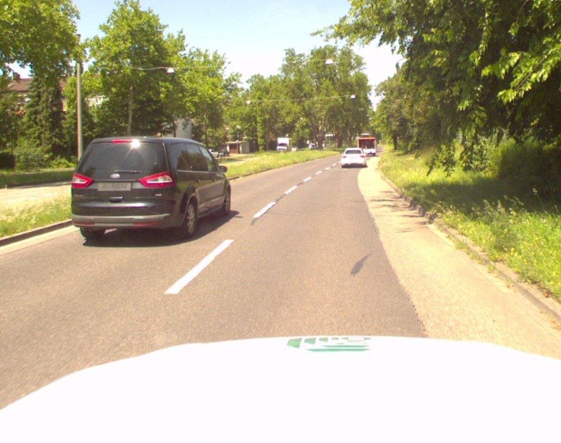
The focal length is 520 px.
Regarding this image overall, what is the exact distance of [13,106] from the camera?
46918 mm

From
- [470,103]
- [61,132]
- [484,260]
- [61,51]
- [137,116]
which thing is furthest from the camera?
[61,132]

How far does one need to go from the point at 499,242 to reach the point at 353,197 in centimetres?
1000

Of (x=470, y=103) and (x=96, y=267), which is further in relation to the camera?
(x=470, y=103)

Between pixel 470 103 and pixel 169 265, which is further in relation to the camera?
pixel 470 103

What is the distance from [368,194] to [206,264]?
10784 millimetres

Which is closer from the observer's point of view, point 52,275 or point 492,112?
point 52,275

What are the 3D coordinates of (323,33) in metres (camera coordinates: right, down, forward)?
(1.07, -4.51, 12.19)

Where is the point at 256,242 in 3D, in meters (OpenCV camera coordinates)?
(-0.35, 0.30, 8.71)

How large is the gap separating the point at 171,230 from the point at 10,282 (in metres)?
2.20

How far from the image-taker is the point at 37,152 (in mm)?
57323

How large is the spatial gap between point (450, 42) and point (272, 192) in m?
11.2

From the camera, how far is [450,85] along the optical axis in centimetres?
989

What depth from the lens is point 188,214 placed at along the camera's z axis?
8.95 metres

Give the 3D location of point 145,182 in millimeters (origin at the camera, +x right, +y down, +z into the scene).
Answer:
(-1884, -582, 7599)

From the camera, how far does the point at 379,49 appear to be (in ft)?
42.5

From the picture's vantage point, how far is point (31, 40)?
24742mm

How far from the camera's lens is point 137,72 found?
42230 millimetres

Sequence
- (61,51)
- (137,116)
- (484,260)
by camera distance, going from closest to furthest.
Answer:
(484,260), (61,51), (137,116)

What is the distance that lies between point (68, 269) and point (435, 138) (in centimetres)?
971

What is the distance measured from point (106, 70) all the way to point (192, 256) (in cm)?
3934

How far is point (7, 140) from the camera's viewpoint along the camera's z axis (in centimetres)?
4580

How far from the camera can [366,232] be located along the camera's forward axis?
9.42m
